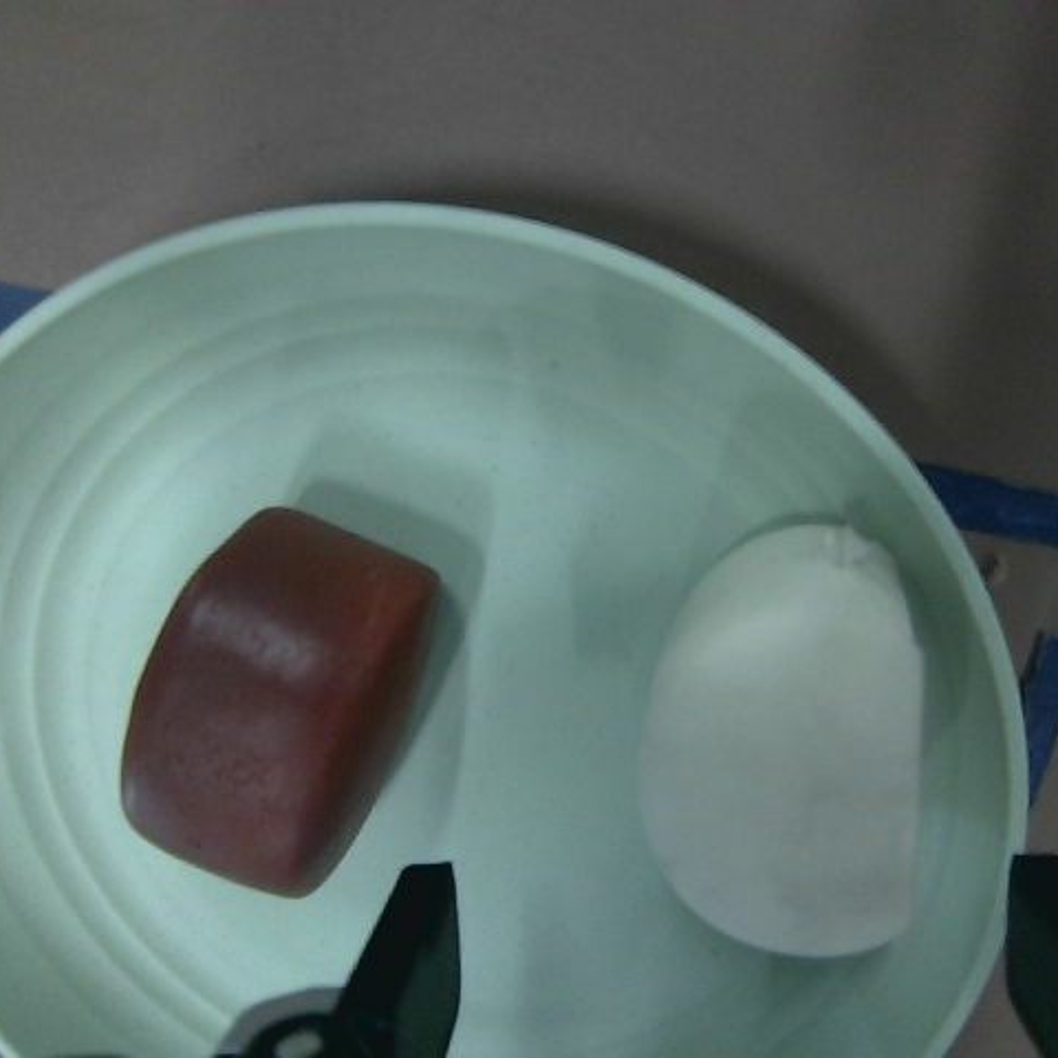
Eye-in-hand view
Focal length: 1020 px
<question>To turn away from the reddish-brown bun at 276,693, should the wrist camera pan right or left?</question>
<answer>Right</answer>
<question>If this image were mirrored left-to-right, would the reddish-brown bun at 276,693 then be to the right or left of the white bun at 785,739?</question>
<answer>Right</answer>
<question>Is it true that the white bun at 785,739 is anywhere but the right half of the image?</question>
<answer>No</answer>
